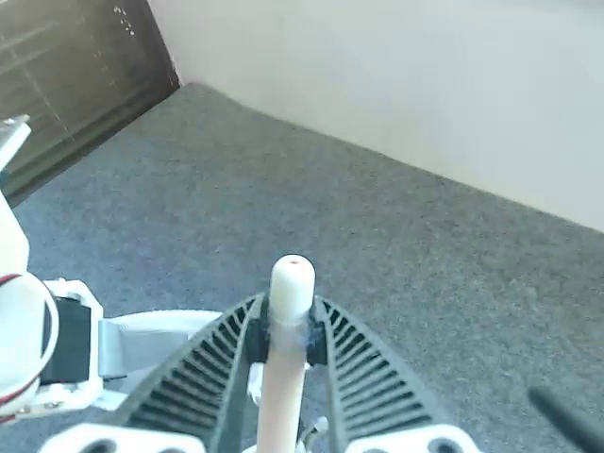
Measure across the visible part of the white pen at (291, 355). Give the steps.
Physical size ≈ 1.1 cm
Endpoints: (268, 353), (306, 357)
Size in the image = sqrt((306 - 268)^2 + (357 - 353)^2) = 38 px
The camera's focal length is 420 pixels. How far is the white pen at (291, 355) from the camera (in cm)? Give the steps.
Depth = focal length * physical size / size in the image = 420 * 1.1 / 38 = 12.2 cm
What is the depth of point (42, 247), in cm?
52.4
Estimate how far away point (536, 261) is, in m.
0.424
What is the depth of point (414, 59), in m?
0.430
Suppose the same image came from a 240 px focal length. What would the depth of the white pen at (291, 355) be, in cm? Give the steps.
Depth = focal length * physical size / size in the image = 240 * 1.1 / 38 = 6.9 cm
